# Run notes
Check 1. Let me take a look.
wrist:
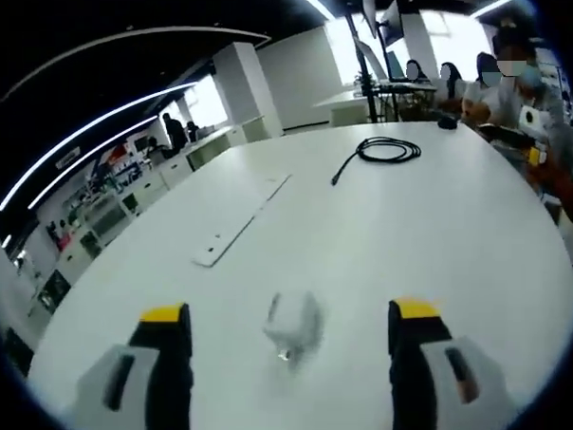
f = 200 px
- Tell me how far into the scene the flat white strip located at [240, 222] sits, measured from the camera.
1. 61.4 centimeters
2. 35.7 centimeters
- 2
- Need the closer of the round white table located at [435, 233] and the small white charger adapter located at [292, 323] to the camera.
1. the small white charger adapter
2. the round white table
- 1
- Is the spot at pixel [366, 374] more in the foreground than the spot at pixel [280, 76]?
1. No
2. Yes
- 2
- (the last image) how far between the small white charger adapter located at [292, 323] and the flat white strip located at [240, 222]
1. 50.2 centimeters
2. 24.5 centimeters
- 2
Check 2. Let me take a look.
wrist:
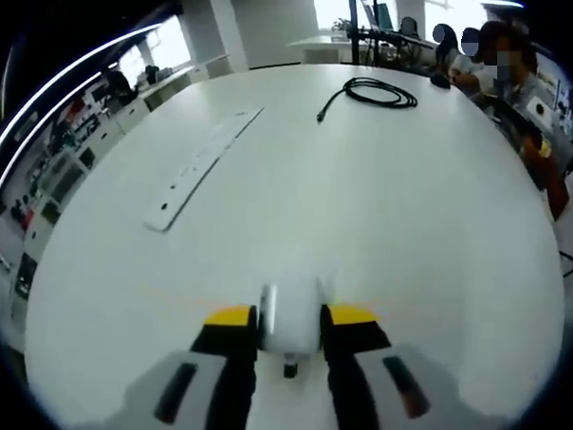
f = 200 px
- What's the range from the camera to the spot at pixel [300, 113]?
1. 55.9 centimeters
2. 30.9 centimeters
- 2
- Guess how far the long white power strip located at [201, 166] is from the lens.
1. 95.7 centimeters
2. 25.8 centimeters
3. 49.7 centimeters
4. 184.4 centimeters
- 2
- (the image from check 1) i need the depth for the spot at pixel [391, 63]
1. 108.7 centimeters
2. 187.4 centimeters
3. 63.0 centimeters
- 1
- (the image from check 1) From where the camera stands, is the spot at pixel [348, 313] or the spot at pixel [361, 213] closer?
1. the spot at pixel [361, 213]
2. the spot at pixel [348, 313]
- 2
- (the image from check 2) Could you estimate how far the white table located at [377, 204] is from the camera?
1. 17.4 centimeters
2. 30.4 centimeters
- 1
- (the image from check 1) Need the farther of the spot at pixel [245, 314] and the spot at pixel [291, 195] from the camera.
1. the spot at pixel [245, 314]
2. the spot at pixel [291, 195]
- 2
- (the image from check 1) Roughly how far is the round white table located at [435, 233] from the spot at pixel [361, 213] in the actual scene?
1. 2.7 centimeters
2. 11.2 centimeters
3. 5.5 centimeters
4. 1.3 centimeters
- 2
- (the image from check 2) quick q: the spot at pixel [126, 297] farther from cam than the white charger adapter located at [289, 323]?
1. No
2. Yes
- 2
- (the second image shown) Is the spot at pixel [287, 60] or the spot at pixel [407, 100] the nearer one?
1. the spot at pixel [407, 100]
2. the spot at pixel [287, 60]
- 1
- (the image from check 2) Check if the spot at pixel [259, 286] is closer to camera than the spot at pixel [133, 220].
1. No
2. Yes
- 2
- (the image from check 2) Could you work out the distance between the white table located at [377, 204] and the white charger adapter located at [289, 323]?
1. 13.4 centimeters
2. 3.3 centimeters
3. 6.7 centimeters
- 1
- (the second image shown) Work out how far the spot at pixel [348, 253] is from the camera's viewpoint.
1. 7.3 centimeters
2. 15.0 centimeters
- 2
